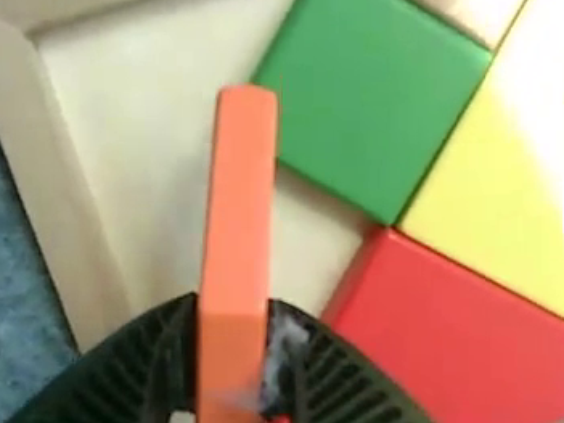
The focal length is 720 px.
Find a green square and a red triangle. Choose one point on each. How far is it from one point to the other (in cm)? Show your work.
Green square: pixel (373, 78), depth ≈ 12.6 cm
Red triangle: pixel (498, 367), depth ≈ 14.0 cm
Difference in the image plane ≈ 6.0 cm
Depth difference = 14.0 - 12.6 = 1.4 cm
Straight-line distance = √(difference in the image plane² + depth difference²) = √(6.0² + 1.4²) = 6.2 cm
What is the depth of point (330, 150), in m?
0.128
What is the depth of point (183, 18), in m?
0.128
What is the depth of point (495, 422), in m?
0.143
